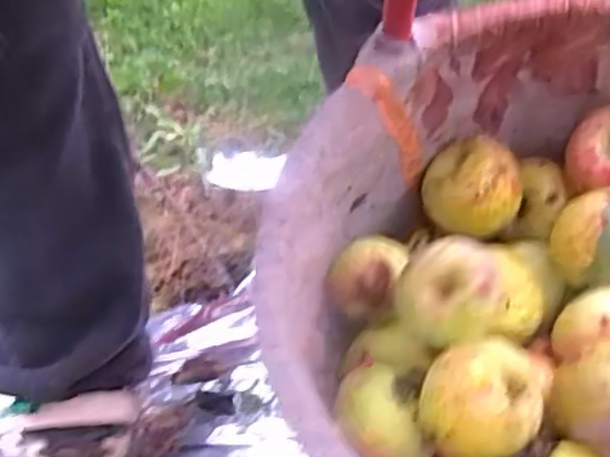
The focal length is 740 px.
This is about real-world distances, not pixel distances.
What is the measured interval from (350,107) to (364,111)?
12 mm

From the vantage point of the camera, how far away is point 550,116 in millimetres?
558

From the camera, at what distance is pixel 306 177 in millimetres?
450

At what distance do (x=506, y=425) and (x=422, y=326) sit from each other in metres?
0.07

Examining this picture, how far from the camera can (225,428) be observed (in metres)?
0.64

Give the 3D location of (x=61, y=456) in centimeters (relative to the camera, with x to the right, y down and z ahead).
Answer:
(-17.9, 16.7, 53.1)

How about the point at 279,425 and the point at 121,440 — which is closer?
the point at 121,440

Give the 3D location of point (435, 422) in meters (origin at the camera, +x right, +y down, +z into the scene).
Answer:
(0.071, 0.105, 0.390)

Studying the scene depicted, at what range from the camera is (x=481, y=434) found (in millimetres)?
375

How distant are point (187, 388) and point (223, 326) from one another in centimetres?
7.4

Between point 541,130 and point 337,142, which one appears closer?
point 337,142

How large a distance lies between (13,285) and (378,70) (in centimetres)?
28.0

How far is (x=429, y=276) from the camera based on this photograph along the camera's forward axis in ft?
1.40

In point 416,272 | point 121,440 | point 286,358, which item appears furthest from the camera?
point 121,440

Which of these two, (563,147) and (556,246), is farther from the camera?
(563,147)

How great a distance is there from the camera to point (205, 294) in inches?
32.63

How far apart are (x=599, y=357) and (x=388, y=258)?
0.15m

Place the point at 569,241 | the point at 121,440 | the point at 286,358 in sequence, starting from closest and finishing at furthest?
the point at 286,358 < the point at 569,241 < the point at 121,440

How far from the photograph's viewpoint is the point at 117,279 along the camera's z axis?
0.52 metres

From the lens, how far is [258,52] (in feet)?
4.76

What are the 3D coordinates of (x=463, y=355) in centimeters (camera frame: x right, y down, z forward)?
(8.6, 6.9, 39.4)

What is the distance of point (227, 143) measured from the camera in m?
1.11

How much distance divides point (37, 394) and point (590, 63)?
45.7 cm
